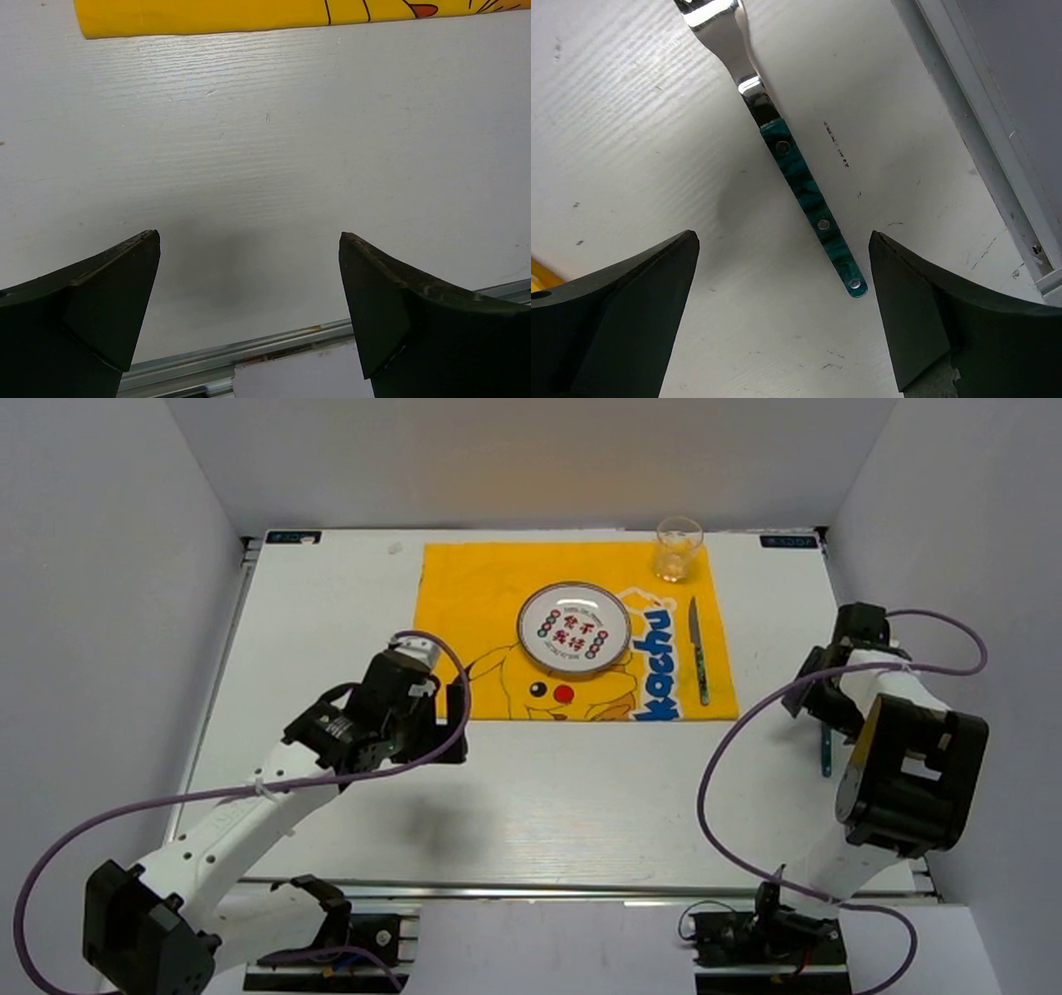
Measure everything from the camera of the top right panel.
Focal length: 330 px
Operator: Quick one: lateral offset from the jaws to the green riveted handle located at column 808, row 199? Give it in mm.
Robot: 12 mm to the right
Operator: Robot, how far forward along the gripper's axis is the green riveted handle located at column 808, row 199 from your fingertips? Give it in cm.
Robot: 2.3 cm
